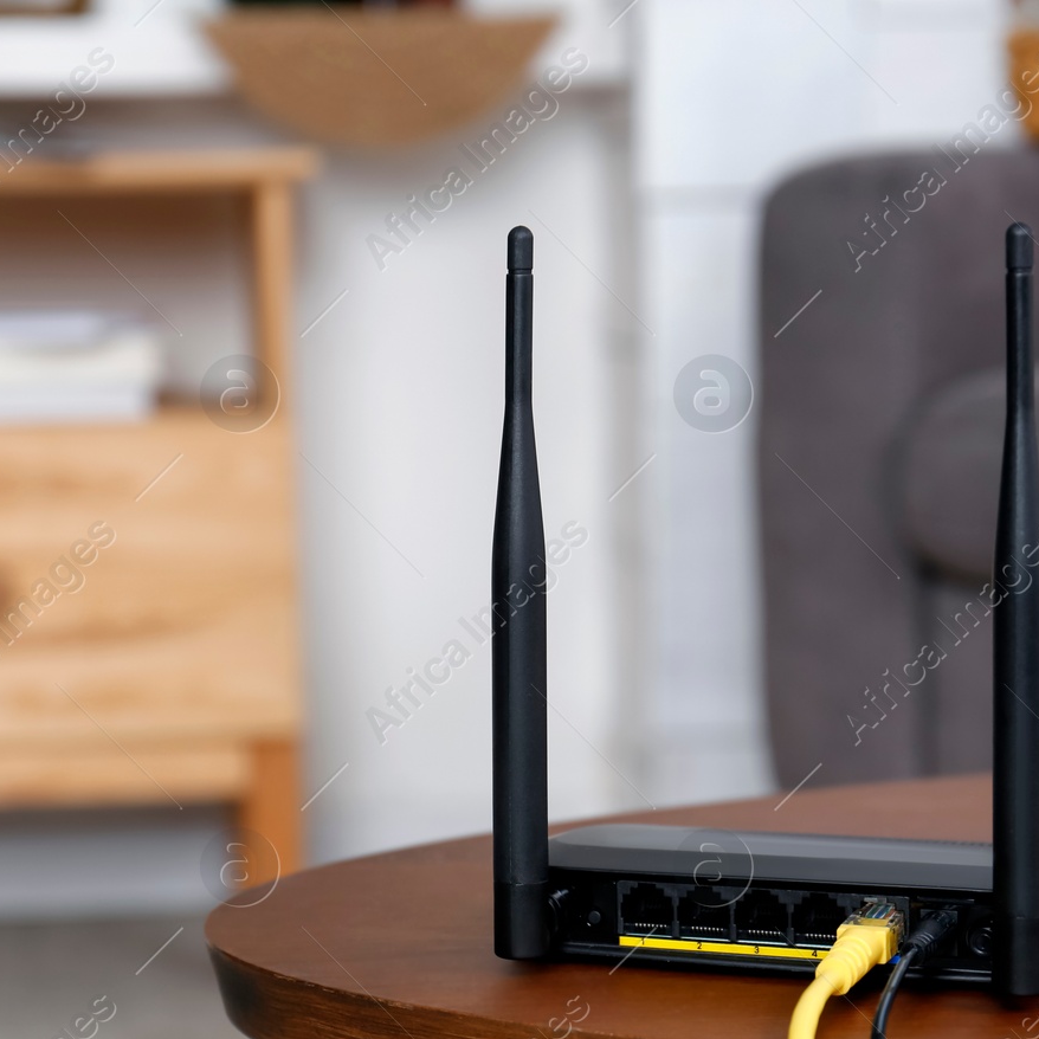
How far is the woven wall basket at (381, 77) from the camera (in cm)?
292.3
